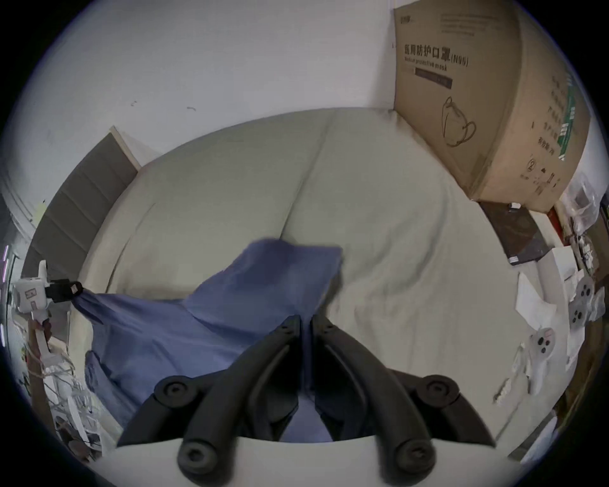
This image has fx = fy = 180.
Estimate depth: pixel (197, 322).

roughly 204 mm

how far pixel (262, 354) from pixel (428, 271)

roughly 251 mm

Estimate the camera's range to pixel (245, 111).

roughly 642 mm

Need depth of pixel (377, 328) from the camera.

roughly 195 mm

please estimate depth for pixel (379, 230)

roughly 268 mm

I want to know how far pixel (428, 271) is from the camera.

roughly 220 mm

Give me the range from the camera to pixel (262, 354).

roughly 65 mm

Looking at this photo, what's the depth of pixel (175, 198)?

roughly 423 mm

